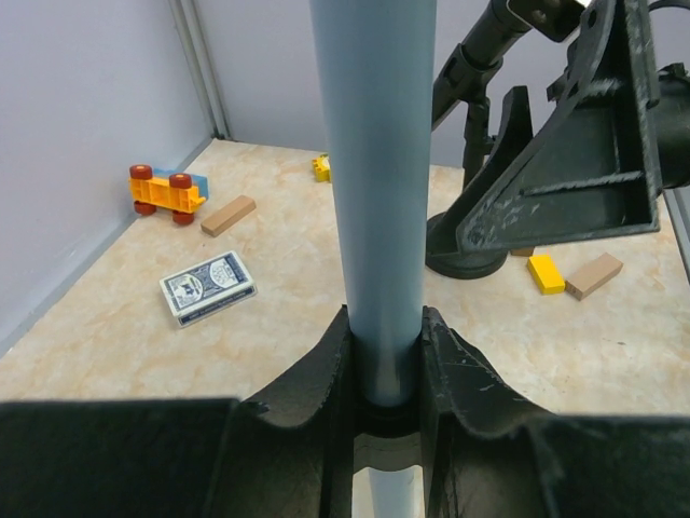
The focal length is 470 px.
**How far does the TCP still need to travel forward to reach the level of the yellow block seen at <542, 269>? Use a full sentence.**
In the gripper's forward direction, the gap from the tips to the yellow block seen at <542, 269> measures 10 inches.

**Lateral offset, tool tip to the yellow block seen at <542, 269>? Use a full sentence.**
Lining my fingers up with the yellow block seen at <542, 269> takes a sideways move of 7 inches right.

